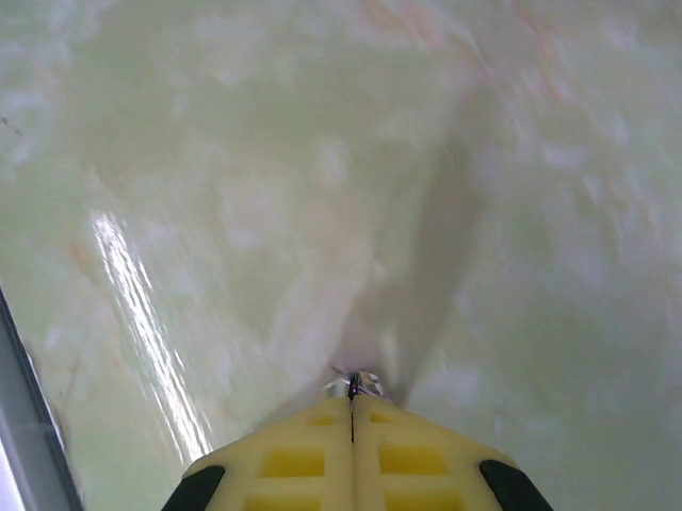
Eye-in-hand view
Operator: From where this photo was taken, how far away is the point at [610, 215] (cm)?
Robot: 13.8
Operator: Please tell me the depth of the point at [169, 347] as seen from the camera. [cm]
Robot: 12.5
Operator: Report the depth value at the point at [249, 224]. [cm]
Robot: 13.2
